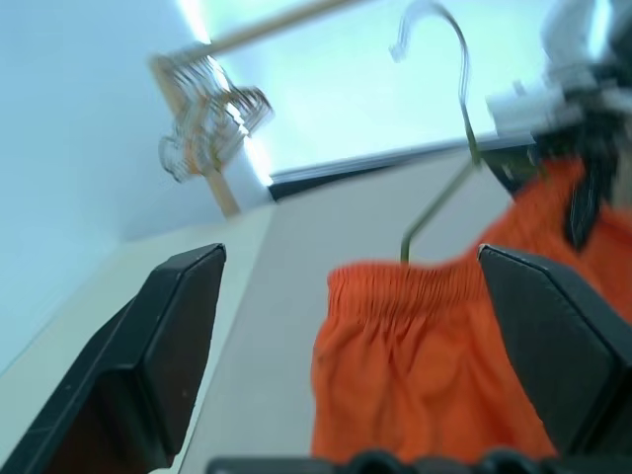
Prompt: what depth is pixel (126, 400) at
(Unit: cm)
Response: 6.4 cm.

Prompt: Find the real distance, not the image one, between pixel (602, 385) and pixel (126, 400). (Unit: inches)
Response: 3.1 in.

